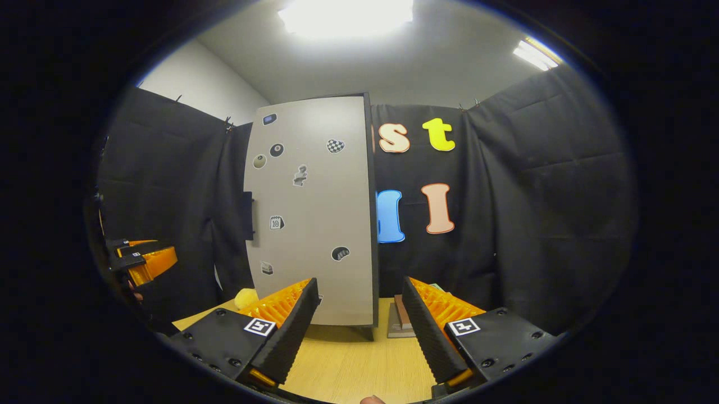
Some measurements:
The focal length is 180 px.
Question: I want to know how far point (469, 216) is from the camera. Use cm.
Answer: 80.7

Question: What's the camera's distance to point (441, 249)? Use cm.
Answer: 82.0

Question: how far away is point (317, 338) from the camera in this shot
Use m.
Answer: 0.437

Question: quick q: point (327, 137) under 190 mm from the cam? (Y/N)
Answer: N.

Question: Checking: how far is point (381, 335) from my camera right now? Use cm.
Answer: 46.0

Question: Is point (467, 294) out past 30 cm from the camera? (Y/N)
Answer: Y.

